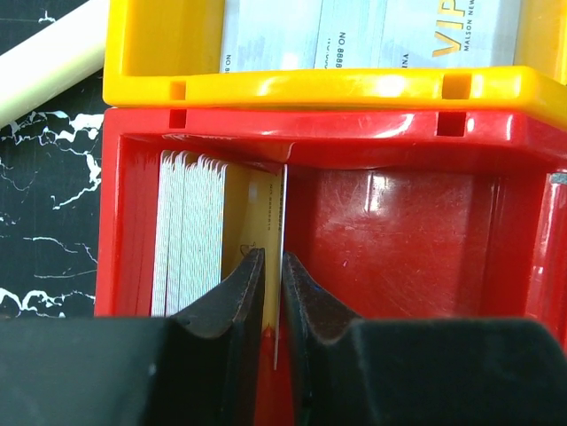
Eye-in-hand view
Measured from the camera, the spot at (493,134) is 95 millimeters away.
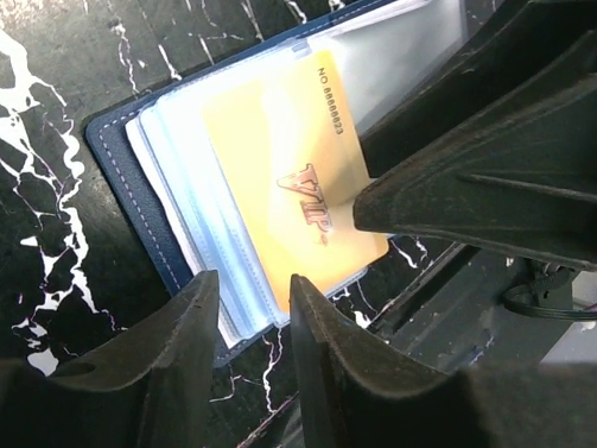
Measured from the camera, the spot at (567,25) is 160 millimeters away.
